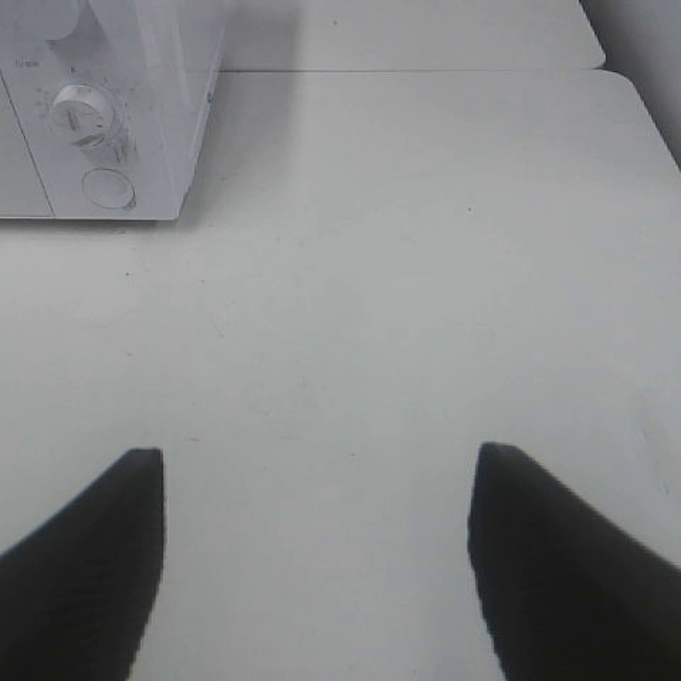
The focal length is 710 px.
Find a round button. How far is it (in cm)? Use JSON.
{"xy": [108, 187], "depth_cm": 50.8}
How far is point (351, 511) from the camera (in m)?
0.382
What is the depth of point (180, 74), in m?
0.518
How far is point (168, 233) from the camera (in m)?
0.542
